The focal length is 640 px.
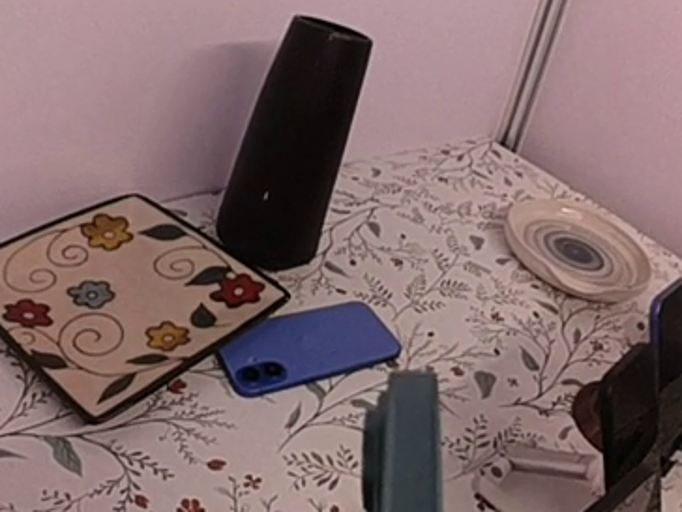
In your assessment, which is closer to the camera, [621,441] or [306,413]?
[621,441]

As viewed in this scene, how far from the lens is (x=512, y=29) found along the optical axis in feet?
2.86

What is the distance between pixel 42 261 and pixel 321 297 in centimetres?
24.8

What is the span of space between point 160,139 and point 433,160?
1.320ft

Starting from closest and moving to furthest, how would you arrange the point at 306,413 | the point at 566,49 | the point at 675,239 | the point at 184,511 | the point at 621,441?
the point at 621,441 < the point at 184,511 < the point at 306,413 < the point at 675,239 < the point at 566,49

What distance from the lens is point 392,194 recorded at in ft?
2.48

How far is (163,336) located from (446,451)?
0.744ft

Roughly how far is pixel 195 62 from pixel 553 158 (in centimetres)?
61.0

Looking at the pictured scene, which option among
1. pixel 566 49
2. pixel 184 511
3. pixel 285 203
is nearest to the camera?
pixel 184 511

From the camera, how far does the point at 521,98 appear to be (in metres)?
0.96

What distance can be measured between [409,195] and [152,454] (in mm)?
465

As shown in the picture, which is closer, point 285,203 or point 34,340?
point 34,340

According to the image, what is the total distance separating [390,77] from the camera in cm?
76.8

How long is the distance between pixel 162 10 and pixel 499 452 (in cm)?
46.3

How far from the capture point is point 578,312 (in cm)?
62.8

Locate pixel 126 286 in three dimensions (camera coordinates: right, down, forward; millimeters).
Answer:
(-178, 25, 511)

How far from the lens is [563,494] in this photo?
418mm

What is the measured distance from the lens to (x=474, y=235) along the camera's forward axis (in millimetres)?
716

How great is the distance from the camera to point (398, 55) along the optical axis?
2.465 ft

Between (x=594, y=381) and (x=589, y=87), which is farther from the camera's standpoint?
(x=589, y=87)

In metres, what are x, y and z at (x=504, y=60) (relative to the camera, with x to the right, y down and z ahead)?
(0.243, -0.291, 0.903)

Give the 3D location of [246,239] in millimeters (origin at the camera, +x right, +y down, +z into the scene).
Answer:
(-82, -15, 554)

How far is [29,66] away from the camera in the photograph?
47.1 centimetres
